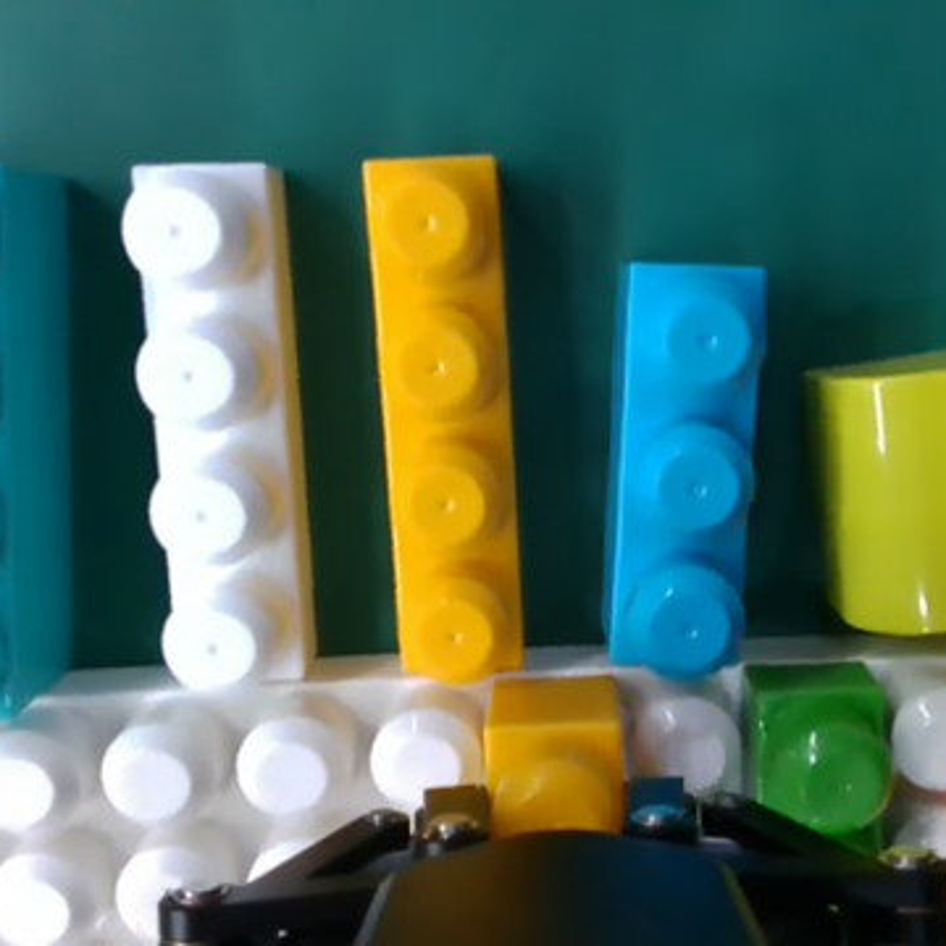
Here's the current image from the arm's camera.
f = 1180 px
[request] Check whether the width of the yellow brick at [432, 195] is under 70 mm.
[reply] Yep
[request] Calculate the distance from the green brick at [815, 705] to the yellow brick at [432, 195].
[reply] About 149 mm, straight-line.
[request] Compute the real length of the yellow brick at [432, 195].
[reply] Looks like 122 mm.
